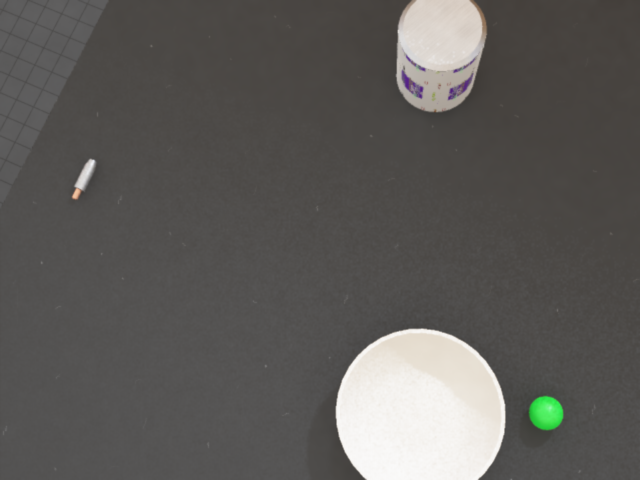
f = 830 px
Please tell me the depth of the spot at (59,456) as seen from the camera. I need it in mm. Answer in a sentence.
The camera depth at the spot at (59,456) is 765 millimetres.
Under 500 millimetres from the camera, the bowl seen at (420,409)? True or false?
false
How far does the ball seen at (546,413) lie from the point of view of this shot, in mm? Answer in a sentence.
Seen from the camera, the ball seen at (546,413) lies at a depth of 711 millimetres.
Please compute the straight-line distance between the ball seen at (546,413) and the can seen at (439,52). I need it in mm. Answer in a sentence.
The Euclidean distance from the ball seen at (546,413) to the can seen at (439,52) measures 320 millimetres.
How far away from the viewer does the can seen at (439,52) sit, in mm? Answer in a sentence.
The range from the camera to the can seen at (439,52) is 693 millimetres.
